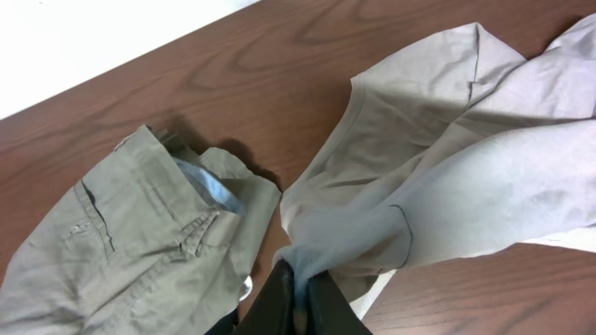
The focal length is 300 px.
Looking through the camera, point [345, 166] is about three hundred eighty-seven millimetres away.
The range from the camera to point [393, 112] is three hundred ninety-two millimetres.
Between point [159, 136] and point [351, 142], the lens is nearest to point [351, 142].
Taking depth into account, point [345, 166] and point [351, 142] are thirty-three millimetres apart.
Going straight from point [566, 51] to point [159, 250] covers five hundred twelve millimetres.
